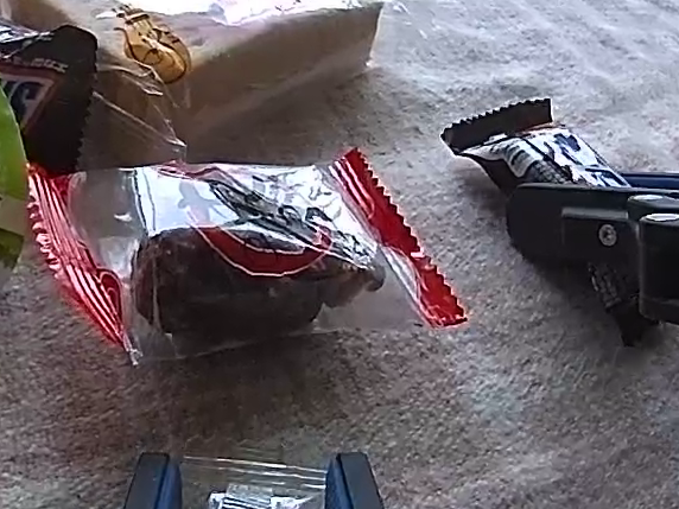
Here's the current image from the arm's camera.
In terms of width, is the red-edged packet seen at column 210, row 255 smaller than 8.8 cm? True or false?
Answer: true
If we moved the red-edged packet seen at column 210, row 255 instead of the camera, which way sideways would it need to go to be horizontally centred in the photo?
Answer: right
